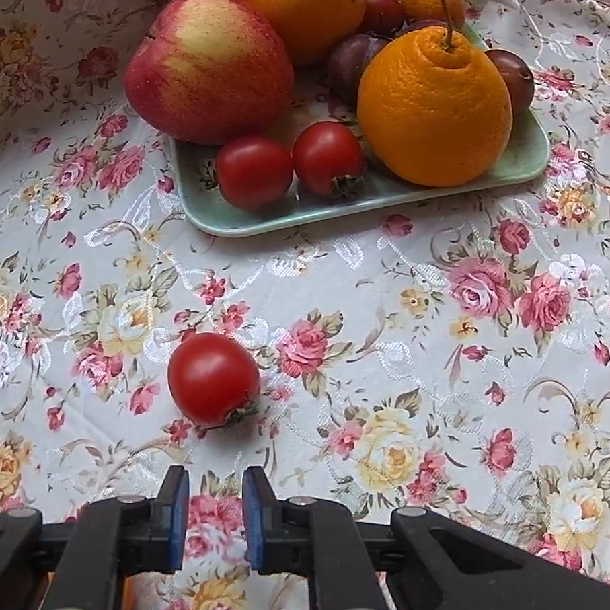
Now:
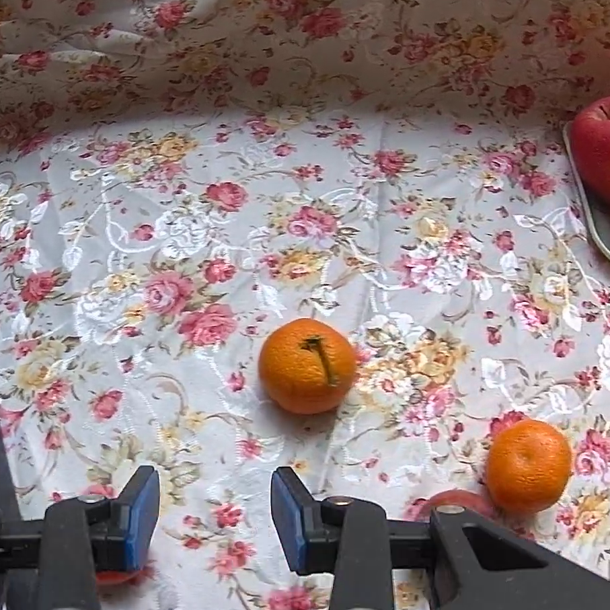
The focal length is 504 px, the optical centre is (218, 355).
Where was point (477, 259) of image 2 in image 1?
[36, 324]
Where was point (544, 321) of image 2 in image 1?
[117, 371]
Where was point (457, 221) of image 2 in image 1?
[19, 283]
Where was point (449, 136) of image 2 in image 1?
[23, 167]
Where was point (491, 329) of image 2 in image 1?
[53, 411]
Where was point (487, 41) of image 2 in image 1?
[15, 38]
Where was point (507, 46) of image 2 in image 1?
[38, 27]
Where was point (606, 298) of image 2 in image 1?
[216, 290]
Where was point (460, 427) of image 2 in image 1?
hidden
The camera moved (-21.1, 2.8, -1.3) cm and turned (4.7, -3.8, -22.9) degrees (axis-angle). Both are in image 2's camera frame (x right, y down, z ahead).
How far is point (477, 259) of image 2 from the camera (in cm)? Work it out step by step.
Match in image 1: (36, 324)
Lens distortion: too large to triangulate
Depth by eye ≈ 25.3 cm
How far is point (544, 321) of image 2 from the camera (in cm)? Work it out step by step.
Match in image 1: (117, 371)
Lens distortion: too large to triangulate
Depth by eye ≈ 23.2 cm
